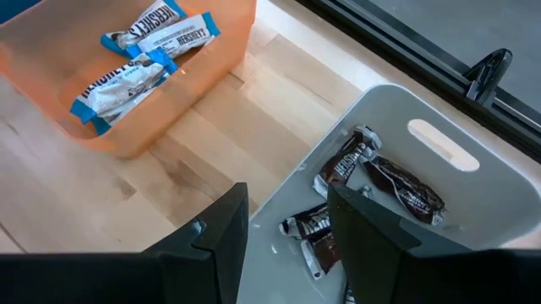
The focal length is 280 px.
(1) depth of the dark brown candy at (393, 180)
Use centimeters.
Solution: 23 cm
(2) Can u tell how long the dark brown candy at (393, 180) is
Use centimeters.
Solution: 7 cm
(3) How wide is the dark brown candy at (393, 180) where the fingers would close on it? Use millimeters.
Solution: 24 mm
